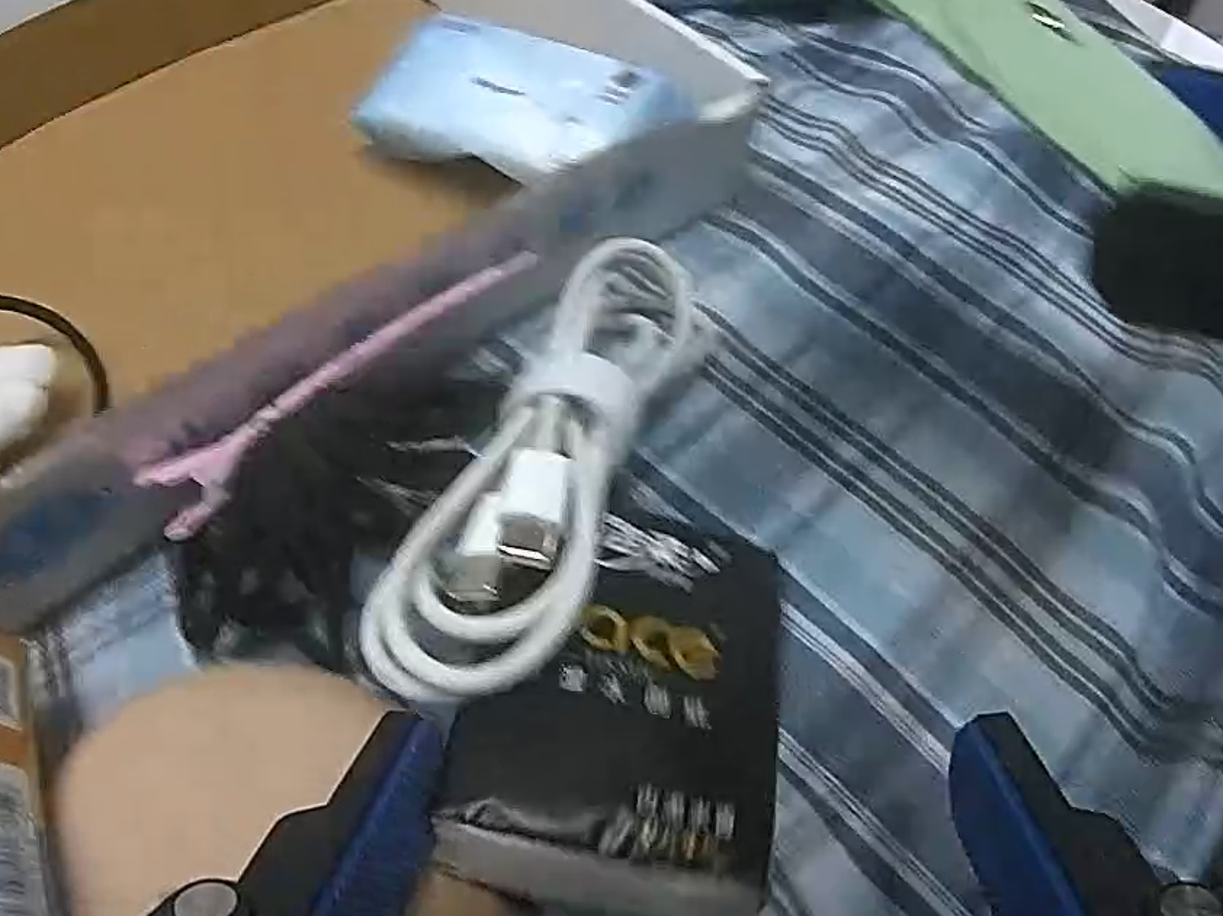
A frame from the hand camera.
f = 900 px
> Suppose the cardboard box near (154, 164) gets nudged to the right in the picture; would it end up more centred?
yes
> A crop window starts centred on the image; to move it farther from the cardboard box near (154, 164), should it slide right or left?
right
